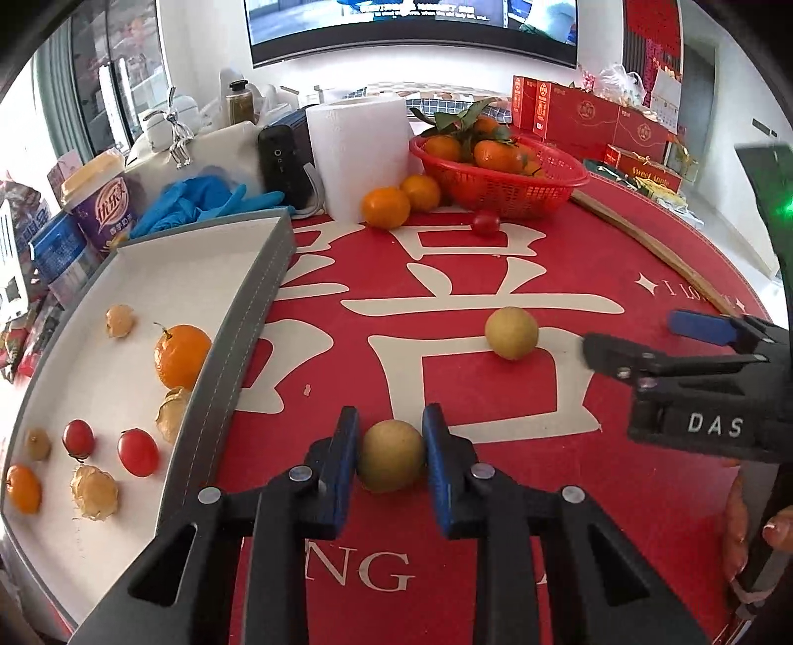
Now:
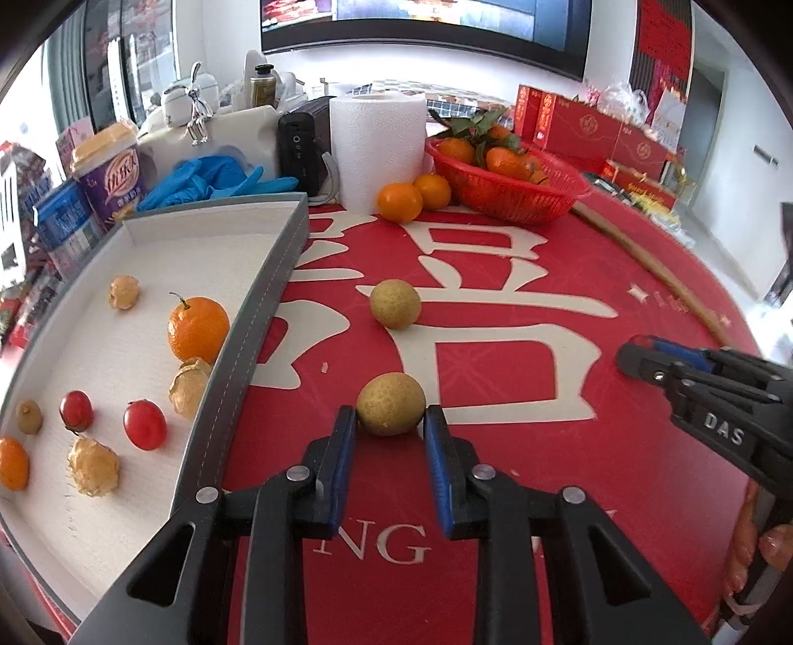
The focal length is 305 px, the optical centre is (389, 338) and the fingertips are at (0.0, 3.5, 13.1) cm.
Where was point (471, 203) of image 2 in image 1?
[463, 202]
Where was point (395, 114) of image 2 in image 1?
[373, 117]
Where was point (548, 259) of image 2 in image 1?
[547, 255]
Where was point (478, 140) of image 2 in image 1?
[464, 135]
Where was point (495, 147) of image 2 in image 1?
[482, 141]
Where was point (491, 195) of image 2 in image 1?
[482, 191]
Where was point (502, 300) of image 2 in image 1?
[497, 304]
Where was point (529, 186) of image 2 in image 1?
[521, 178]
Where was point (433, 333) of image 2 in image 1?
[420, 346]
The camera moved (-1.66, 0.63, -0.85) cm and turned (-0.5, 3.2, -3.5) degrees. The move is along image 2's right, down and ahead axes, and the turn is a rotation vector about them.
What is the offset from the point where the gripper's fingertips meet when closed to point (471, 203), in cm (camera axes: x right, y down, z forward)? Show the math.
Same point in image 1: (463, 202)
Lens distortion: too large to triangulate
Estimated depth ≈ 24.1 cm
Right of the camera ≈ 7.2 cm
Down from the camera ≈ -11.8 cm
Offset = (right, down, depth) - fingertips = (7.2, -11.8, 24.1) - (0.0, 3.5, 13.1) = (7.2, -15.3, 11.0) cm
Between the fingers? no
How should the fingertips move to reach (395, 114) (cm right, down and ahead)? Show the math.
Same point in image 1: (373, 117)
Lens distortion: too large to triangulate
Estimated depth ≈ 18.2 cm
Right of the camera ≈ 0.5 cm
Down from the camera ≈ -16.6 cm
Offset = (right, down, depth) - fingertips = (0.5, -16.6, 18.2) - (0.0, 3.5, 13.1) = (0.5, -20.1, 5.1) cm
Between the fingers? no
